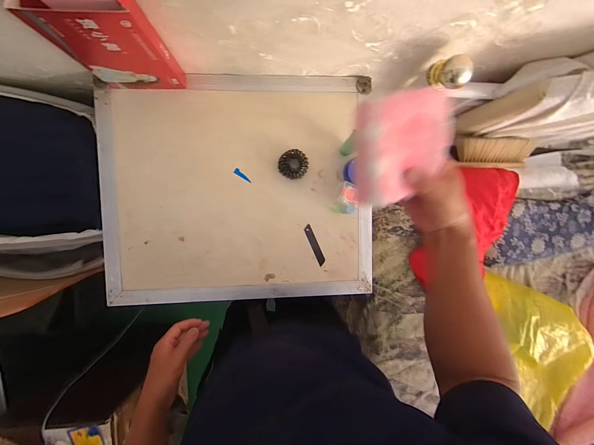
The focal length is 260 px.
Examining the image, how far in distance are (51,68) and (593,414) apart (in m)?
1.717

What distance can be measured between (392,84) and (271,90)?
11.22 inches

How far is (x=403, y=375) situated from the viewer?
0.813 m

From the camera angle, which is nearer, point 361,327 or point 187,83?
point 187,83

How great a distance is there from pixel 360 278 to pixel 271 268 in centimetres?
21.4

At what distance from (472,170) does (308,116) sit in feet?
1.465

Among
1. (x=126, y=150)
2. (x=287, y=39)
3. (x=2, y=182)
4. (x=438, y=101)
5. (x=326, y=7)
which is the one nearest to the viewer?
(x=438, y=101)

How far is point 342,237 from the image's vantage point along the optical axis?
0.618 m

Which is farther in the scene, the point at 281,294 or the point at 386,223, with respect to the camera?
the point at 386,223

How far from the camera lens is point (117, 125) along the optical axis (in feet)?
1.817

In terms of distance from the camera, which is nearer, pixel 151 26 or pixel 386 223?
pixel 151 26

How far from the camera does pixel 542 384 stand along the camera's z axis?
2.571 feet

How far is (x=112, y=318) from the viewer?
1.190m

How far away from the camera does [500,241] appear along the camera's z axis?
73.4 cm

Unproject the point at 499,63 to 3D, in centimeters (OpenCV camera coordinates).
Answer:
(43.9, -34.6, 57.0)

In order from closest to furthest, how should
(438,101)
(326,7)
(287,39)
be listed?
(438,101)
(326,7)
(287,39)

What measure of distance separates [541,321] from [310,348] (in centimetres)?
68.6

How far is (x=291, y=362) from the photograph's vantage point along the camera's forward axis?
0.381m

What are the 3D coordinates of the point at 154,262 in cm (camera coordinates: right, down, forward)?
(-31.9, 8.9, 58.9)

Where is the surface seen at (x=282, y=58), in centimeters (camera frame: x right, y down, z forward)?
(-2.8, -32.1, 51.5)

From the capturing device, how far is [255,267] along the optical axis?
60.8 centimetres

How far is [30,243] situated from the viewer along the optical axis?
59.1cm

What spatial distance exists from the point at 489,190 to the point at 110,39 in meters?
0.840
